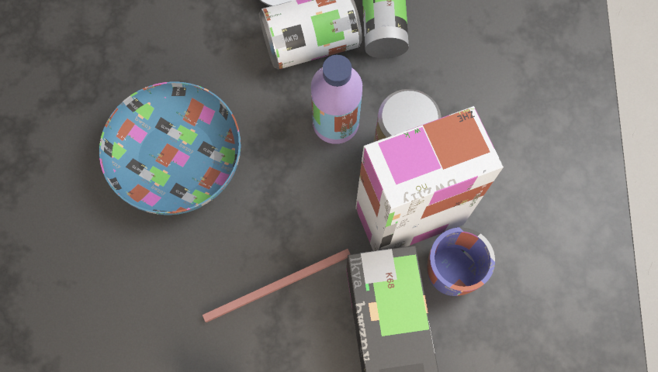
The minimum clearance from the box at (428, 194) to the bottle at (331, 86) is 8 cm.
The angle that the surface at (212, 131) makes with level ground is 25°.
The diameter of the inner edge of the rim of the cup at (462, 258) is 6 cm.
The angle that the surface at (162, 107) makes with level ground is 33°.
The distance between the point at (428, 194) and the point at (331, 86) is 18 cm.
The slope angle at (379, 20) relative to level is 23°.
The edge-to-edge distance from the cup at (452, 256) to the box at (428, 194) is 1 cm.
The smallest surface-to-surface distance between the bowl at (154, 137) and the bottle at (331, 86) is 9 cm.
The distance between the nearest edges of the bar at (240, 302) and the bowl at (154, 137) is 11 cm.
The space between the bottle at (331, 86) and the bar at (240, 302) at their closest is 13 cm.
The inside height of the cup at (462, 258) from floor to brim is 6 cm.
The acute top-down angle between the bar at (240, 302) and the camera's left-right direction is 25°.
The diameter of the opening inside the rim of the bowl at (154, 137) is 16 cm.
